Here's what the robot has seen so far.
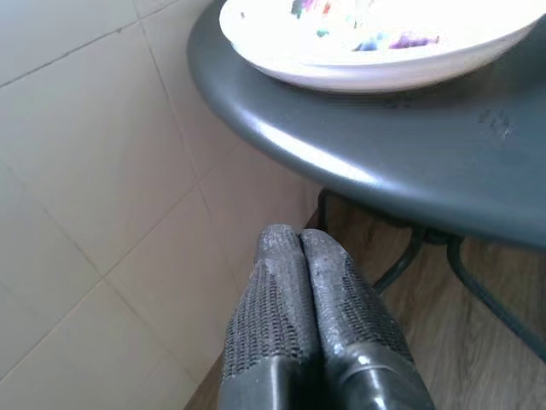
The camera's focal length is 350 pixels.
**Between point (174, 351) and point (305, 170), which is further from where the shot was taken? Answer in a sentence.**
Ranking point (305, 170) and point (174, 351) by depth, the farther comes out as point (174, 351).

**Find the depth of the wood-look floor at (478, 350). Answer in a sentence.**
The distance from the camera to the wood-look floor at (478, 350) is 78.1 centimetres.

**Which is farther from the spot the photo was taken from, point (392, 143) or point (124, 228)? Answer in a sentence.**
Of the two, point (392, 143) and point (124, 228), the farther is point (124, 228).

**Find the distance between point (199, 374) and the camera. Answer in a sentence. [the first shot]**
The depth at point (199, 374) is 75.4 centimetres.

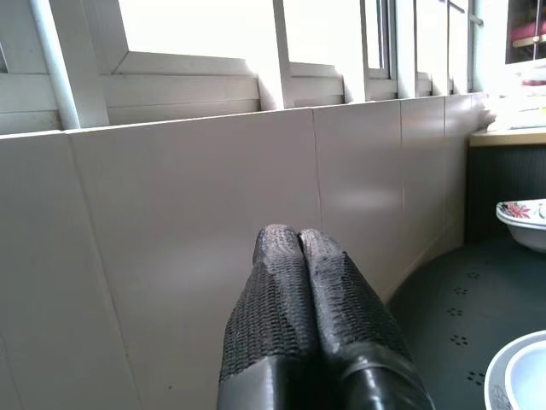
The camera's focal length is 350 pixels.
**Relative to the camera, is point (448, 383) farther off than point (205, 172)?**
Yep.

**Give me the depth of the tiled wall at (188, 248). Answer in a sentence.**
As far as I can tell, the tiled wall at (188, 248) is 20.6 centimetres from the camera.

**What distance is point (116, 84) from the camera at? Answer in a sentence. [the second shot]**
In camera coordinates, point (116, 84) has a depth of 23.9 centimetres.

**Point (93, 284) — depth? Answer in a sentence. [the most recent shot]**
From where the picture was taken, point (93, 284) is about 16.6 centimetres away.

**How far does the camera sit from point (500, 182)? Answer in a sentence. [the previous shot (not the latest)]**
Point (500, 182) has a depth from the camera of 15.4 centimetres.

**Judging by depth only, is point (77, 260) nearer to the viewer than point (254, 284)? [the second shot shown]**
Nope.

